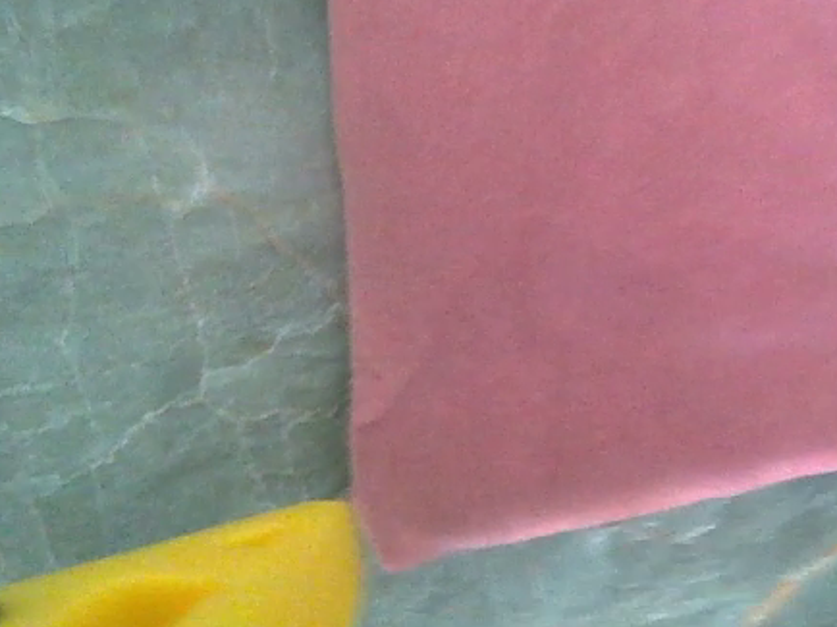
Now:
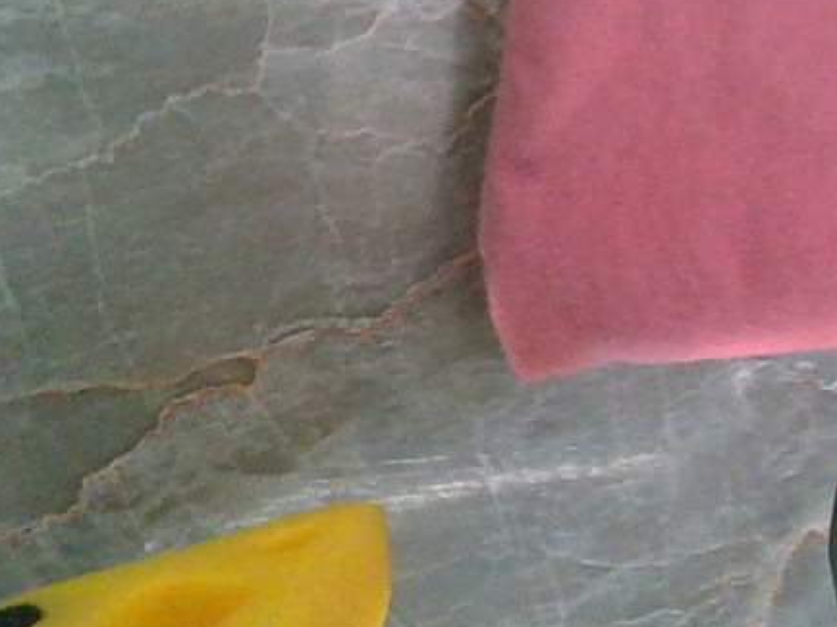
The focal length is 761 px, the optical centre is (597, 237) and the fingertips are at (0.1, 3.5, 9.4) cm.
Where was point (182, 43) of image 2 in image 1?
[152, 380]
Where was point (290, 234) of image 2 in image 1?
[231, 488]
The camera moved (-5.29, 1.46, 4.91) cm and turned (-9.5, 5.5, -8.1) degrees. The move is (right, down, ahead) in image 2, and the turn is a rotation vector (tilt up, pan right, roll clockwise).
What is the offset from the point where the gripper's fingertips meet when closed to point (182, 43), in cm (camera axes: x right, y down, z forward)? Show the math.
Same point in image 1: (152, 380)
Lens distortion: small
With the camera's turn undone = (152, 380) rotated by (9.5, -5.5, 8.1) degrees = (46, 185)
Parallax in y = 185 - 43 = 142 px
Pixels from centre = 185 - 237 = -52 px
Depth = (focal length × move down - pixels from centre × move ahead) / parallax = (761 × 1.46 - (-52) × 4.91) / 142 = (1111.06 - (-255.32)) / 142 = 1366.38 / 142 = 9.6 cm
Right of the camera = (x - centre x) × depth / focal length = (182 - 597) × 9.6 / 761 = -5.2 cm
Down from the camera = (y - centre y) × depth / focal length = (43 - 237) × 9.6 / 761 = -2.4 cm
From the fingertips = (right, down, depth) - fingertips = (-5.2, -2.4, 9.6) - (0.1, 3.5, 9.4) = (-5.3, -5.9, 0.2) cm
Between the fingers? no
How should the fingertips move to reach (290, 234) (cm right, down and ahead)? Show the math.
Same point in image 1: (231, 488)
Lens distortion: small
With the camera's turn undone = (231, 488) rotated by (9.5, -5.5, 8.1) degrees = (127, 305)
Parallax in x = 127 - 290 = -163 px
Pixels from centre = 127 - 597 = -470 px
Depth = (focal length × move right - pixels from centre × move ahead) / parallax = (761 × (-5.29) - (-470) × 4.91) / (-163) = (-4025.69 - (-2307.7)) / (-163) = -1717.99 / (-163) = 10.5 cm
Right of the camera = (x - centre x) × depth / focal length = (290 - 597) × 10.5 / 761 = -4.2 cm
Down from the camera = (y - centre y) × depth / focal length = (234 - 237) × 10.5 / 761 = 0.0 cm
From the fingertips = (right, down, depth) - fingertips = (-4.2, 0.0, 10.5) - (0.1, 3.5, 9.4) = (-4.3, -3.5, 1.1) cm
Between the fingers? no
